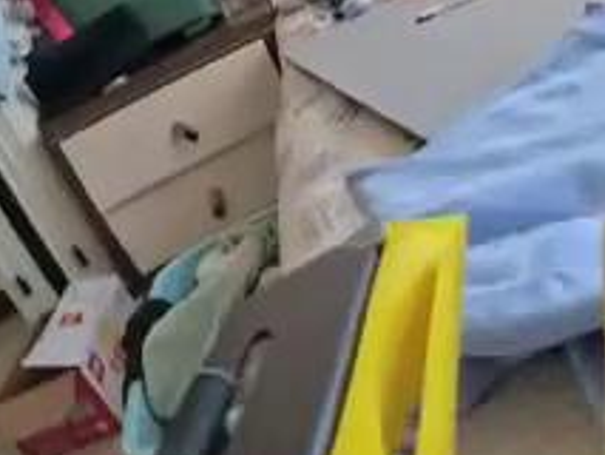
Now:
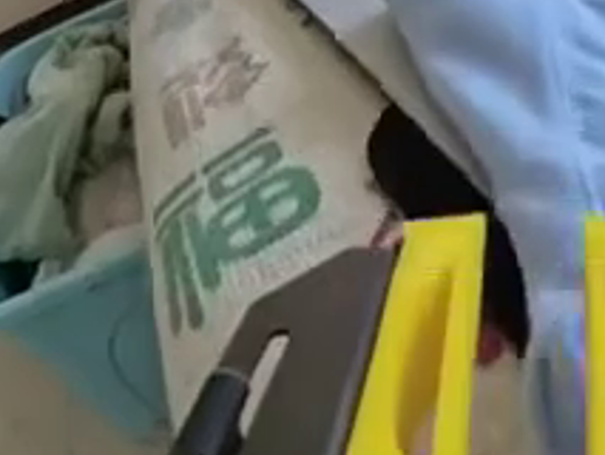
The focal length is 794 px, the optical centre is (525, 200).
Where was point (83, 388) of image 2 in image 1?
out of view
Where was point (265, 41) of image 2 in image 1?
[381, 166]
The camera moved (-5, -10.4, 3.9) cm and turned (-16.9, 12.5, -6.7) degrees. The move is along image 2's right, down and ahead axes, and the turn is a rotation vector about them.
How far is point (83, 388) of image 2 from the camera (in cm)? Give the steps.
Same point in image 1: out of view, so can't triangulate
Estimated depth ≈ 69.9 cm
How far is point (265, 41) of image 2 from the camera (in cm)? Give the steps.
Same point in image 1: (381, 166)
Lens distortion: too large to triangulate
Estimated depth ≈ 44.9 cm
